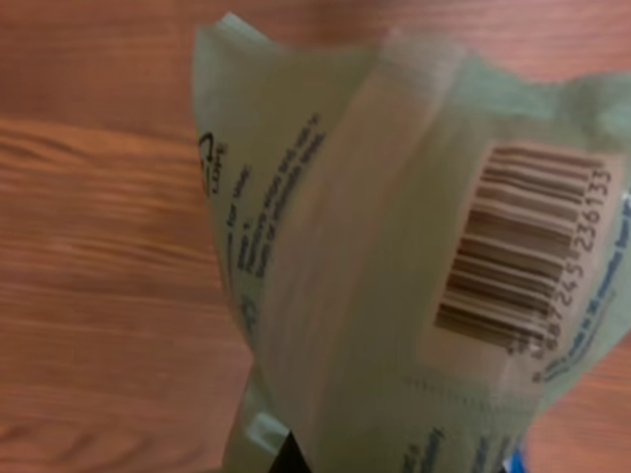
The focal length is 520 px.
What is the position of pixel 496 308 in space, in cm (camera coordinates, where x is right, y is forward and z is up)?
(2.2, 6.1, -0.9)

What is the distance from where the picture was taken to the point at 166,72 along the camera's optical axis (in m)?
0.23

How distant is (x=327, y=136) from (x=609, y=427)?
0.25 metres

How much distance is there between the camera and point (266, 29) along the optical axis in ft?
0.71

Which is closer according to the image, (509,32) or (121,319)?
(509,32)

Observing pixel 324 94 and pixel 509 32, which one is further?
pixel 509 32

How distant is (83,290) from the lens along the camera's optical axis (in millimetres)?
263

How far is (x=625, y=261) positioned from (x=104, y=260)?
238mm

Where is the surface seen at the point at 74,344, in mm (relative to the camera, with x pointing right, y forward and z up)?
(-120, 273, -55)

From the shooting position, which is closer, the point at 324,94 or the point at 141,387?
the point at 324,94

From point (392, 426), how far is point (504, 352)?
0.02 metres

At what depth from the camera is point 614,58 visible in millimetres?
197

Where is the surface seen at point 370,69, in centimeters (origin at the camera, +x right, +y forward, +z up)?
(0.9, 8.1, 2.6)

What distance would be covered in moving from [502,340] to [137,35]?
211 mm

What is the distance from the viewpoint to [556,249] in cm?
6.0

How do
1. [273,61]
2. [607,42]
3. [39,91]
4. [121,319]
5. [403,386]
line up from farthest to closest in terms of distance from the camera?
[121,319]
[39,91]
[607,42]
[273,61]
[403,386]

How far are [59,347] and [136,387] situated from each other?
1.66 inches

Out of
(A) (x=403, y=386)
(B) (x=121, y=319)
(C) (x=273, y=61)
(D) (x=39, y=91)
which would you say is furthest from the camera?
(B) (x=121, y=319)

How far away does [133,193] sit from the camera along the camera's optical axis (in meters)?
0.24

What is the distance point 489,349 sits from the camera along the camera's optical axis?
61mm

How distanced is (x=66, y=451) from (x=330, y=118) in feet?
0.95

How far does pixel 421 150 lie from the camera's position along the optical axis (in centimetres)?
7.1

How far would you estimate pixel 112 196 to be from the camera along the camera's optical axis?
0.25 metres
